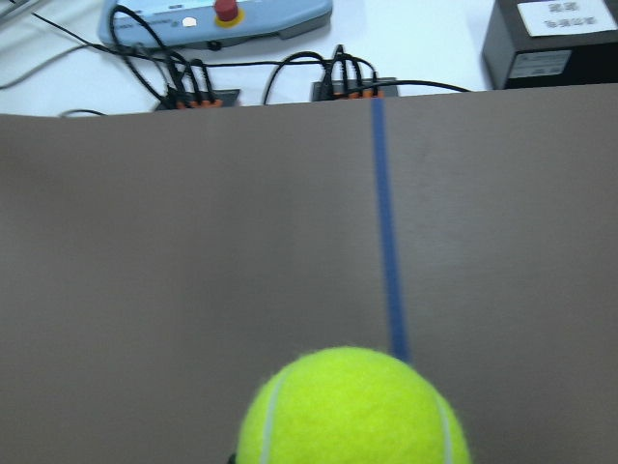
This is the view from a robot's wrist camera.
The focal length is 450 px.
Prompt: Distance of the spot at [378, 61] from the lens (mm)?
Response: 541 mm

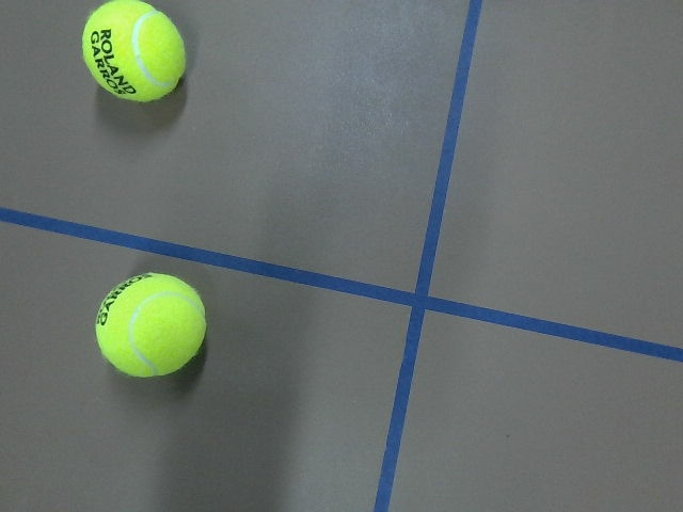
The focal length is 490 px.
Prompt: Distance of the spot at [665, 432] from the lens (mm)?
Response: 368 mm

